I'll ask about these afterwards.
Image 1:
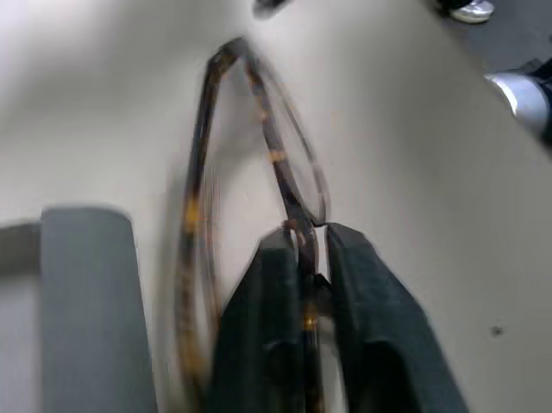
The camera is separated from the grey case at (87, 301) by 8.2 centimeters.
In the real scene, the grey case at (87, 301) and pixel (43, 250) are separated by 1.6 centimeters, point to point.
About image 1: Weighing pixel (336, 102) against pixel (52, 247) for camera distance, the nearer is pixel (52, 247).
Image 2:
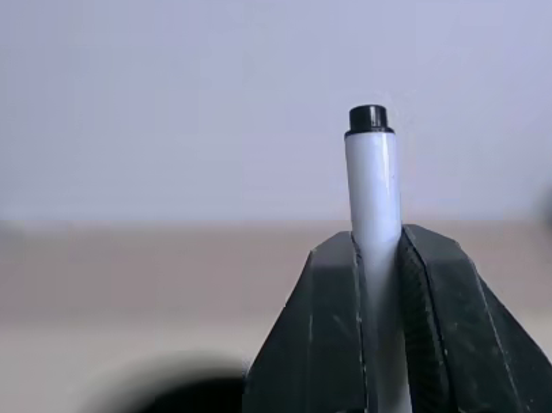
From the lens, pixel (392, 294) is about 9.1 centimeters away.
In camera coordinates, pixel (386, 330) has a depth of 8.9 centimeters.
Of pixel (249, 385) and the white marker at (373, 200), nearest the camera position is pixel (249, 385).
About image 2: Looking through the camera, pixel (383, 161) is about 9.3 centimeters away.
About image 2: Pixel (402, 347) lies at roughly 8.9 centimeters from the camera.
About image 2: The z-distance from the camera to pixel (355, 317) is 6.8 centimeters.
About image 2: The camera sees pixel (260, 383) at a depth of 6.3 centimeters.
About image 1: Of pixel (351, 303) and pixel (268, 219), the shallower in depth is pixel (351, 303).
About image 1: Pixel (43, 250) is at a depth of 8.2 centimeters.
